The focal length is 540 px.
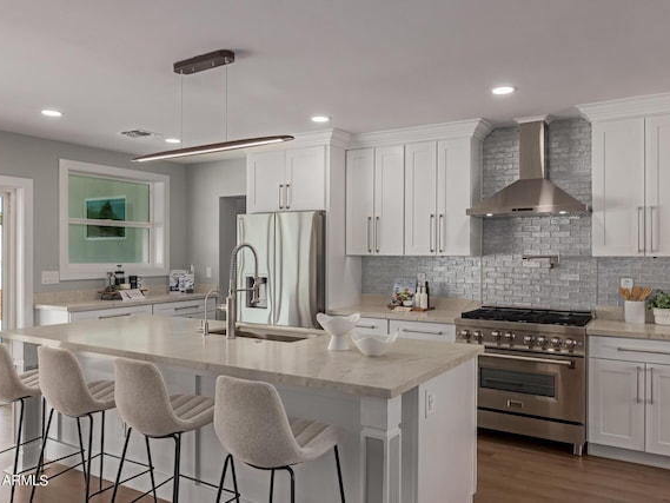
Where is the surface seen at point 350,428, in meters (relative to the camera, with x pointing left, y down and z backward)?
(-0.07, 0.78, -2.42)

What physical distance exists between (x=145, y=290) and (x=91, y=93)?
2693 mm

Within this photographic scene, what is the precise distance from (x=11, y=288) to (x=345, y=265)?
10.1 feet

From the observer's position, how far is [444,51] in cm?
287

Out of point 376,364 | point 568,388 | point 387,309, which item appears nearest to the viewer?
point 376,364

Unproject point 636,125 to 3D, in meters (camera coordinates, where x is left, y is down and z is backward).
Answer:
(-2.14, -0.89, -3.83)

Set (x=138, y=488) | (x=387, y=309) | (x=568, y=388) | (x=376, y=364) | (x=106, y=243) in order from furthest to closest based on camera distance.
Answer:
(x=106, y=243), (x=387, y=309), (x=568, y=388), (x=138, y=488), (x=376, y=364)

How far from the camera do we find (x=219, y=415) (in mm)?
2116

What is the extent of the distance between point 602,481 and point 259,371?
2.44m

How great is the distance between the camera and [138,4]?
2.37m

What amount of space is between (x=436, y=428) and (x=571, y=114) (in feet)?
9.38

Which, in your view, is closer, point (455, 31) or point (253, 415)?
point (253, 415)

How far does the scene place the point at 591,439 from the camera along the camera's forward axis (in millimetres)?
3727

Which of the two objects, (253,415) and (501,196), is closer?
(253,415)

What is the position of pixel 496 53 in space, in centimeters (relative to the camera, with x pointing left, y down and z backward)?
(-86, -105, -289)

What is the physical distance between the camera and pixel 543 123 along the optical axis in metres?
4.22

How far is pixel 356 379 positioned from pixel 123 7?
6.19 ft

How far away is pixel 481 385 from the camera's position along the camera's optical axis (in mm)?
4133

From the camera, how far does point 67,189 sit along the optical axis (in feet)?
17.8

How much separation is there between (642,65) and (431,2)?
1.52 meters

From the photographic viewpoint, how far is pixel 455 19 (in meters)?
2.49

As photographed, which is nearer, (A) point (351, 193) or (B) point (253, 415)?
(B) point (253, 415)

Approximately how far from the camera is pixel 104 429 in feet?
10.8
